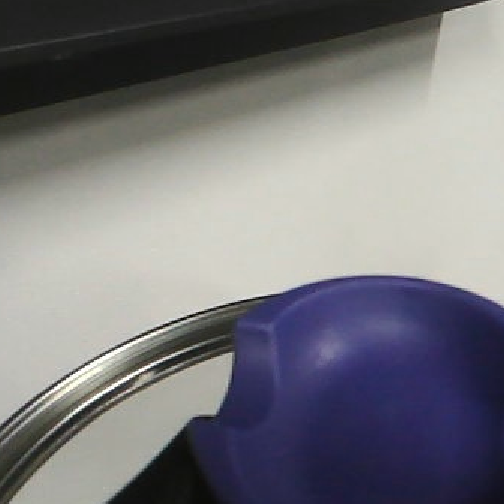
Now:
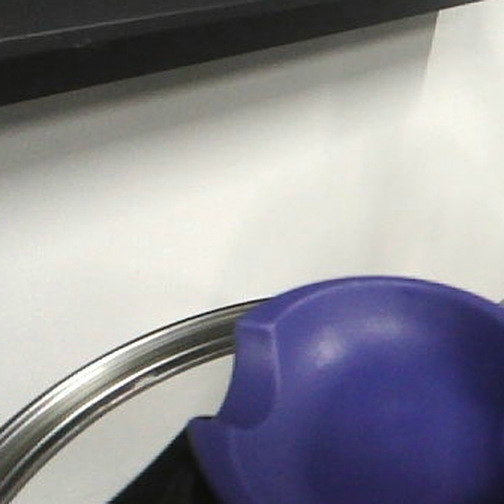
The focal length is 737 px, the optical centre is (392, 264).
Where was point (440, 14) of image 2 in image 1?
[444, 15]
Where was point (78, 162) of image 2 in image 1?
[72, 176]
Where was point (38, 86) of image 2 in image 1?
[19, 100]
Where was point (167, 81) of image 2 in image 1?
[161, 91]
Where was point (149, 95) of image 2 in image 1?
[143, 106]
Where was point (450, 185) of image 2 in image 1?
[460, 188]
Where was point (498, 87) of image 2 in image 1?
out of view
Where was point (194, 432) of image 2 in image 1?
on the gripper
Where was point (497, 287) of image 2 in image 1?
out of view
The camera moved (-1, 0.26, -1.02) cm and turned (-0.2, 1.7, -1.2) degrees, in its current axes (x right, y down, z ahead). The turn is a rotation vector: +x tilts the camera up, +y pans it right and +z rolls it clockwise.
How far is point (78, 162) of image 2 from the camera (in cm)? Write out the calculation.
In image 1: (72, 176)
Lens distortion: small
Without the rotation = (72, 176) rotated by (0.2, -1.7, 1.2) degrees = (47, 165)
Disparity in x = 47 - 78 = -31 px
Pixels from centre = 47 - 392 = -345 px
Depth = (focal length × move right - pixels from centre × move ahead) / disparity = (737 × (-1) - (-345) × (-1.02)) / (-31) = (-737 - 351.9) / (-31) = -1088.9 / (-31) = 35.1 cm
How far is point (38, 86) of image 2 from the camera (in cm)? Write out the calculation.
In image 1: (19, 100)
Lens distortion: small
Without the rotation = (19, 100) rotated by (0.2, -1.7, 1.2) degrees = (-6, 87)
Disparity in x = -6 - 38 = -44 px
Pixels from centre = -6 - 392 = -398 px
Depth = (focal length × move right - pixels from centre × move ahead) / disparity = (737 × (-1) - (-398) × (-1.02)) / (-44) = (-737 - 405.96) / (-44) = -1142.96 / (-44) = 26.0 cm
